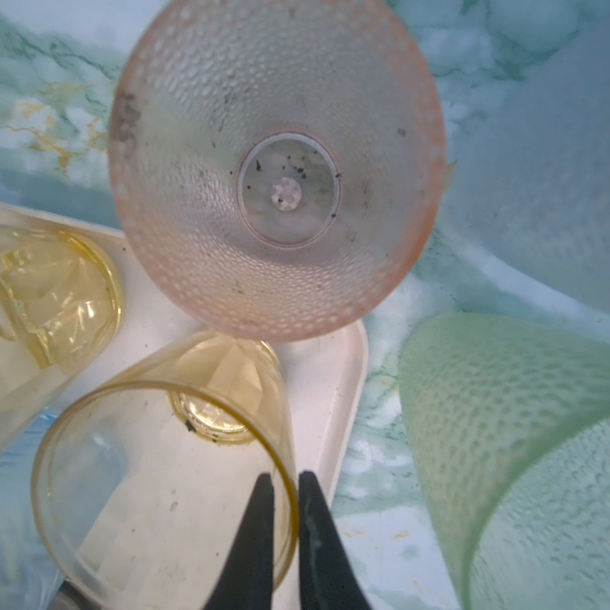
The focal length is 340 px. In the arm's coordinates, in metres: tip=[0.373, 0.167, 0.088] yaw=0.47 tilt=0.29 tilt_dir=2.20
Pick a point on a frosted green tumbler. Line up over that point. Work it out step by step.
Frosted green tumbler: at (518, 441)
Where the gripper would land: (285, 378)
Offset right in the picture ≈ 0.049 m
Offset up in the picture ≈ 0.028 m, ignoring height (the point only appears below the landing spot because of the viewpoint)
Picture right, in the arm's axes = (cos(yaw), sin(yaw)) = (cos(0.47), sin(0.47)) = (0.892, 0.453)
Picture up, in the arm's axes = (-sin(yaw), cos(yaw)) = (-0.453, 0.892)
Move = offset right · picture right + offset up · picture up = 0.049 · (0.892, 0.453) + 0.028 · (-0.453, 0.892) = (0.031, 0.047) m
Goal = tip + move = (0.373, 0.167) + (0.031, 0.047) = (0.404, 0.214) m
Length of the move = √(0.031² + 0.047²) = 0.056 m
Lined up to begin with (within 0.02 m)? 0.056 ≥ 0.02, so no
